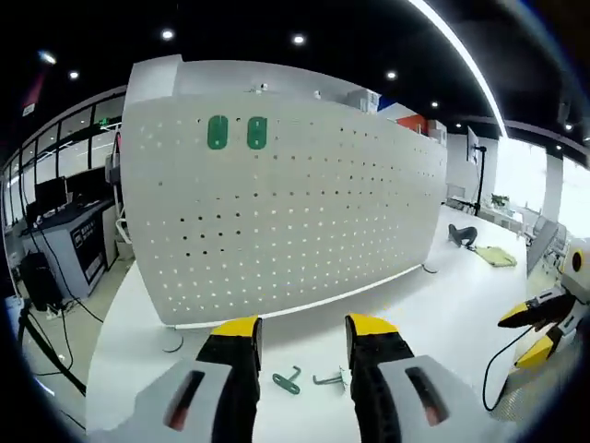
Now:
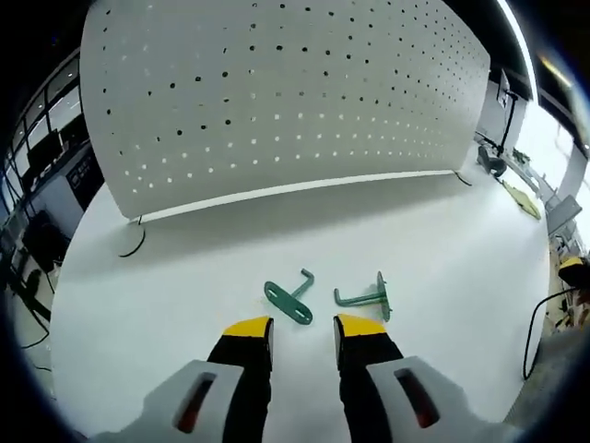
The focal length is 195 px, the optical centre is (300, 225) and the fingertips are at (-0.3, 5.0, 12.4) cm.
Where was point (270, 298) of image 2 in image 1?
[276, 382]
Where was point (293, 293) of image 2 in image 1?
[289, 379]
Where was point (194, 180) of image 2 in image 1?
[216, 298]
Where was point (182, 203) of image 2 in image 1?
[209, 316]
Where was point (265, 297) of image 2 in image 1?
[272, 382]
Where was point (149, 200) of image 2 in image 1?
[184, 313]
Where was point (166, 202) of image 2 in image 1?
[197, 315]
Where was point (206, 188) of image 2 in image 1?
[226, 307]
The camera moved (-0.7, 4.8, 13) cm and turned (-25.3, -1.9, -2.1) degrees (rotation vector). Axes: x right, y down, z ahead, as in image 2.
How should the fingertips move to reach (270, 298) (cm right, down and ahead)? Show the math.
In image 1: (276, 382)
Lens distortion: too large to triangulate
Estimated depth ≈ 14.3 cm
Right of the camera ≈ -2.3 cm
Down from the camera ≈ 5.6 cm
Offset = (right, down, depth) - fingertips = (-2.3, 5.6, 14.3) - (-0.3, 5.0, 12.4) = (-2.0, 0.6, 1.9) cm
Between the fingers? no
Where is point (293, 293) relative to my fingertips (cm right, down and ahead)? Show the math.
In image 1: (289, 379)
Lens distortion: too large to triangulate
Estimated depth ≈ 15.2 cm
Right of the camera ≈ -0.5 cm
Down from the camera ≈ 5.5 cm
Offset = (right, down, depth) - fingertips = (-0.5, 5.5, 15.2) - (-0.3, 5.0, 12.4) = (-0.2, 0.5, 2.8) cm
Between the fingers? no
